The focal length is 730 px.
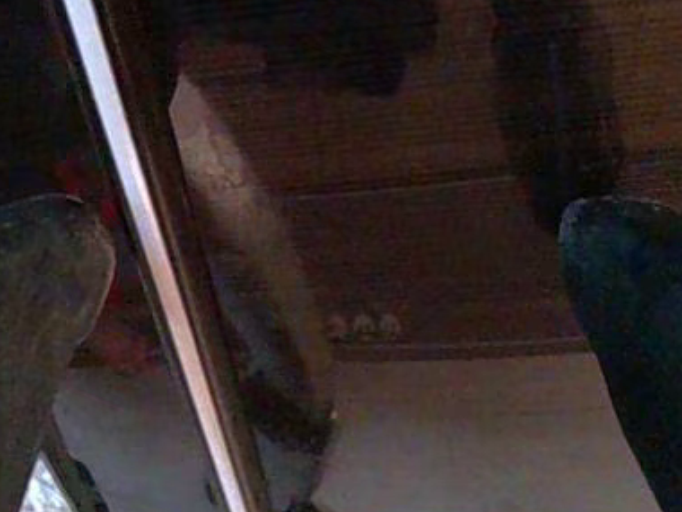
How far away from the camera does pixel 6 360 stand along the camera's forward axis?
71 millimetres

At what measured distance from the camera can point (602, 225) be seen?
92mm

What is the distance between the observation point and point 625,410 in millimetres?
89

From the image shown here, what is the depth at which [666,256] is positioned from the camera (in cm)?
8.0

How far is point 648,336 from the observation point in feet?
0.268

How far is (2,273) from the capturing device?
2.84 inches
